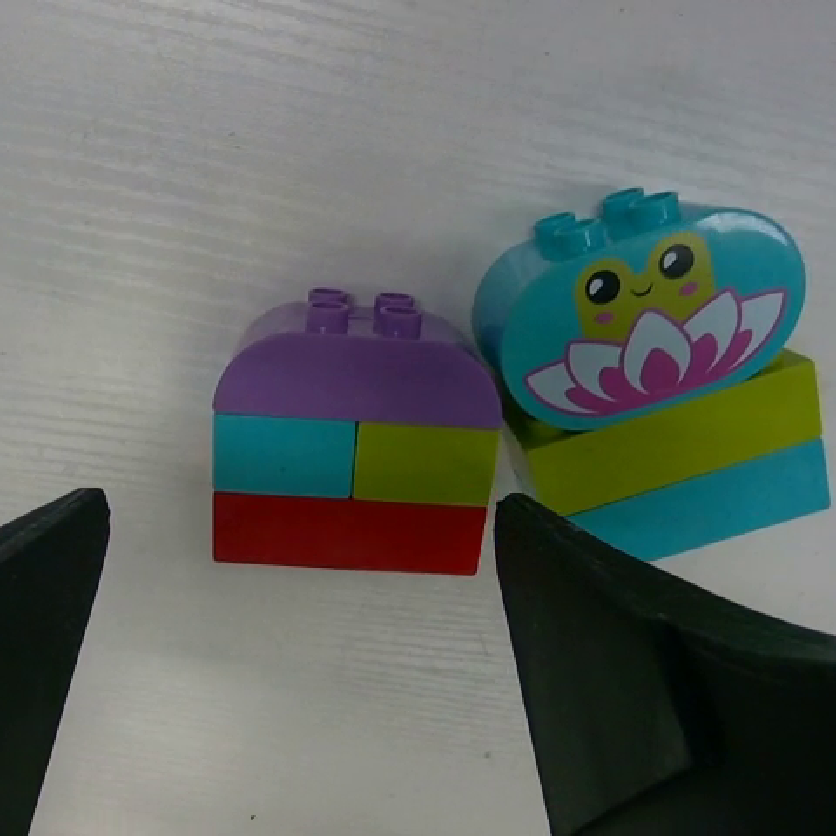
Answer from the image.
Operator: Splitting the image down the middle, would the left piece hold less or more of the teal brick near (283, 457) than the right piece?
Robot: More.
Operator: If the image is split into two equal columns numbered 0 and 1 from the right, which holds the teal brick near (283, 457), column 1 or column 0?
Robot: Column 1.
